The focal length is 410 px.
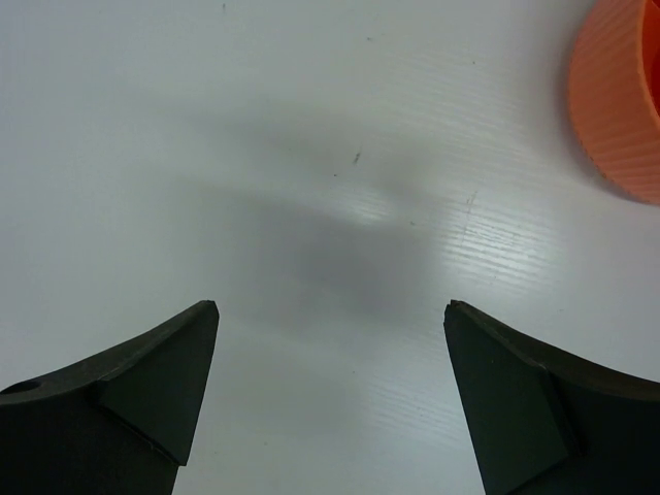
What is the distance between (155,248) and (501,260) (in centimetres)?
24.2

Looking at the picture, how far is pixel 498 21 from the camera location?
246 mm

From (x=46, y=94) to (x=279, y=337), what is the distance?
0.246 meters

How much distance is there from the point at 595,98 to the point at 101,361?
0.243m

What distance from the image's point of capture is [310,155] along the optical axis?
271 millimetres

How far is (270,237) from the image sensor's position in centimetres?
28.2

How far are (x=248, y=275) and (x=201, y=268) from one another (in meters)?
0.035

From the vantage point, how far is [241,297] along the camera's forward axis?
0.290 m

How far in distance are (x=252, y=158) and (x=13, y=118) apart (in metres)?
0.187

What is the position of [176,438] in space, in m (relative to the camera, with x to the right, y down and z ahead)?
(-0.044, 0.051, 0.110)

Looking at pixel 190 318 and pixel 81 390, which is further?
pixel 190 318

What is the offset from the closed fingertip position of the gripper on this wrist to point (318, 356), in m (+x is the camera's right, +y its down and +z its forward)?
(-0.011, 0.052, 0.138)

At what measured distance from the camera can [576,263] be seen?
0.840 feet

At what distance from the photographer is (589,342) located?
261 mm

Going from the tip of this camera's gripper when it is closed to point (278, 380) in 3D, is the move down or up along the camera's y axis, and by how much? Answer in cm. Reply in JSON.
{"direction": "down", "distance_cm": 7.1}

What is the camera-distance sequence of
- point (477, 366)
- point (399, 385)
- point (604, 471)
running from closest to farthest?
point (604, 471), point (477, 366), point (399, 385)

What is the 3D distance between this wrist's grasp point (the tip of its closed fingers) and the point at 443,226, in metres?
0.142

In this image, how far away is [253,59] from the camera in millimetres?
269

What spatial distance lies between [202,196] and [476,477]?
27.6cm

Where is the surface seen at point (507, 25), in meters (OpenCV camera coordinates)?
(0.104, -0.139, 0.246)

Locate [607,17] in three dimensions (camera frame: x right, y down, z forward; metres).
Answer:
(0.132, -0.115, 0.196)

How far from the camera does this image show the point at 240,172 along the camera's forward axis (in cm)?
27.9

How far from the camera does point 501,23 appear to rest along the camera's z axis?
0.808 ft

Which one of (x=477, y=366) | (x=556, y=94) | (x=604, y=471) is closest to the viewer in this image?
(x=604, y=471)

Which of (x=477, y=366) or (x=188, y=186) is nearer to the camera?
(x=477, y=366)

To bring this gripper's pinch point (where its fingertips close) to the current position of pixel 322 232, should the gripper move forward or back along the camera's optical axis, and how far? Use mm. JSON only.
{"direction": "forward", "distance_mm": 127}
